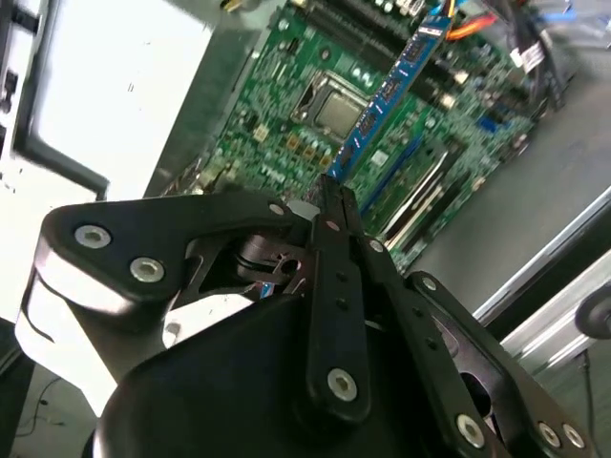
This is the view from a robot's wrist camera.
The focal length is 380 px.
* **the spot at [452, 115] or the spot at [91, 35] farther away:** the spot at [452, 115]
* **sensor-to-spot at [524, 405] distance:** 86 millimetres
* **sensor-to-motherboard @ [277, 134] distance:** 367 millimetres
